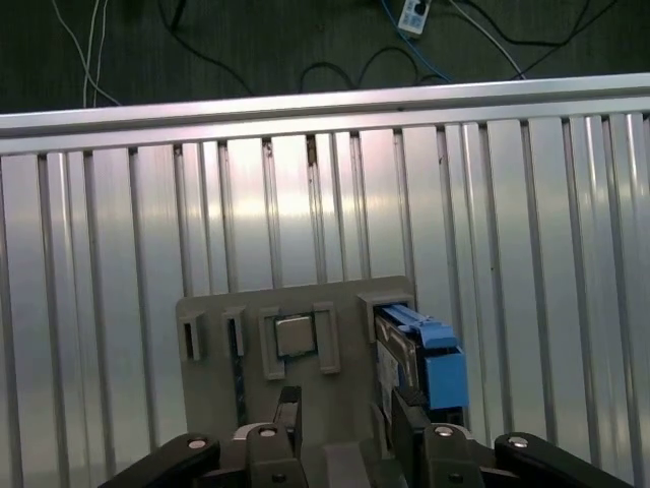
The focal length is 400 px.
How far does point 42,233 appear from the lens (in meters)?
0.354

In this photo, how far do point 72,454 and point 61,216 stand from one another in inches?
8.29

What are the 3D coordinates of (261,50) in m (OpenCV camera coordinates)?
(-0.184, -0.595, 1.203)

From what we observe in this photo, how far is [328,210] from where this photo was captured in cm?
36.4

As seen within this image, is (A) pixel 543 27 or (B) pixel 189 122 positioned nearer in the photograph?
(B) pixel 189 122

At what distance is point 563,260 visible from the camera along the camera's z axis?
1.219 ft

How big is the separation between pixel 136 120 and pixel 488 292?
354 mm

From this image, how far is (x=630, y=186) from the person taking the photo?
377mm

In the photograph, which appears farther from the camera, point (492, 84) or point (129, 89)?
point (129, 89)

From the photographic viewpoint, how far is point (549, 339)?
368 millimetres

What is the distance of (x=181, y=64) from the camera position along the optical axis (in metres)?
1.195

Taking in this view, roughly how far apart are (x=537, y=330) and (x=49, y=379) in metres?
0.441

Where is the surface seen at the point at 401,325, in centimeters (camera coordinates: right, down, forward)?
(4.7, 4.6, 24.0)

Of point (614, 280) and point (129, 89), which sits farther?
point (129, 89)

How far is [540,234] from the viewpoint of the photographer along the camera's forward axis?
37.1cm

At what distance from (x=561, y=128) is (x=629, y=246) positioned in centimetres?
12.8

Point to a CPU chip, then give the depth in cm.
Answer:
[296, 336], 34.3 cm

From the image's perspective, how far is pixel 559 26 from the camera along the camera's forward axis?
1253mm
